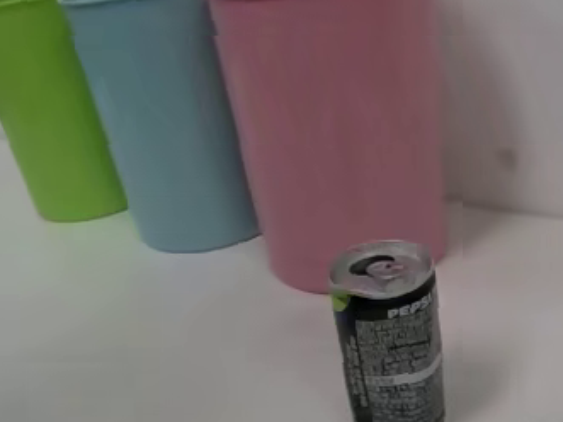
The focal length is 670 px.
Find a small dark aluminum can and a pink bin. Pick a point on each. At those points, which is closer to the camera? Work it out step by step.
Small dark aluminum can: pixel (390, 347), depth ~ 32.6 cm
Pink bin: pixel (341, 108), depth ~ 43.0 cm
Compare the depths: 32.6 < 43.0
Closer: small dark aluminum can
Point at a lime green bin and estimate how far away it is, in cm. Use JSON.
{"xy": [43, 114], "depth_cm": 64.0}
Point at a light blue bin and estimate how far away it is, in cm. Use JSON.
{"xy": [169, 104], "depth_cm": 53.1}
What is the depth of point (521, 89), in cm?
52.6
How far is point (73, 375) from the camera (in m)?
0.46
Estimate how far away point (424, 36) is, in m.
0.44
